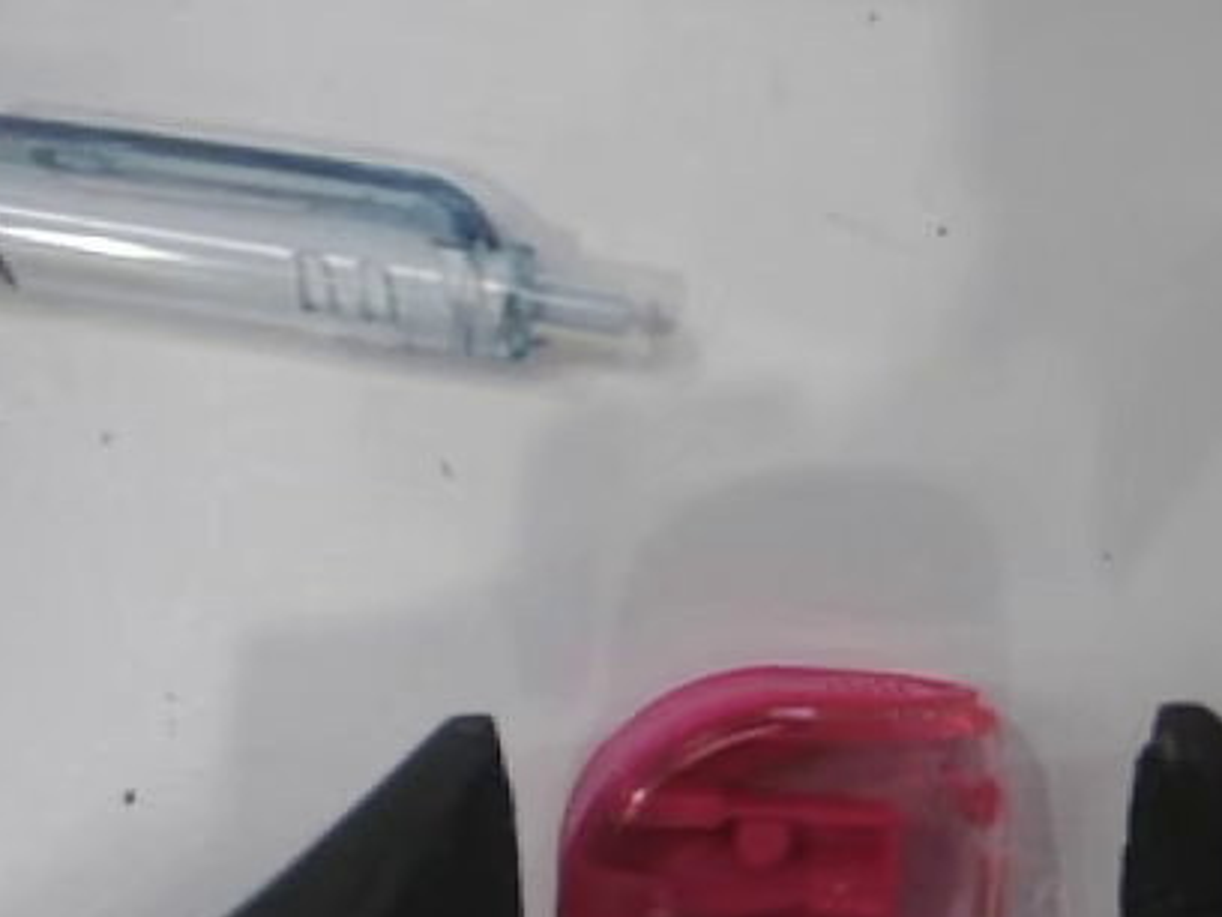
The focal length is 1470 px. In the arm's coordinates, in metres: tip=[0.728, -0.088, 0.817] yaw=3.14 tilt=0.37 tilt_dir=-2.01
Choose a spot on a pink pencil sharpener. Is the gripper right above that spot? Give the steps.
Pink pencil sharpener: at (783, 885)
Where the gripper would land: (800, 722)
Offset right in the image ~ -0.002 m
Offset up in the image ~ -0.014 m
Image right, in the arm's axes = (cos(yaw), sin(yaw)) = (cos(3.14), sin(3.14)) = (-1.000, 0.002)
Image up, in the arm's axes = (-sin(yaw), cos(yaw)) = (-0.002, -1.000)
Move = offset right * image right + offset up * image up = -0.002 * (-1.000, 0.002) + (-0.014) * (-0.002, -1.000) = (0.002, 0.014) m
New position = tip + move = (0.728, -0.088) + (0.002, 0.014) = (0.730, -0.074) m
Distance to move = sqrt(0.002**2 + 0.014**2) = 0.014 m
Lined up (within 0.02 m)? 0.014 < 0.02, so yes
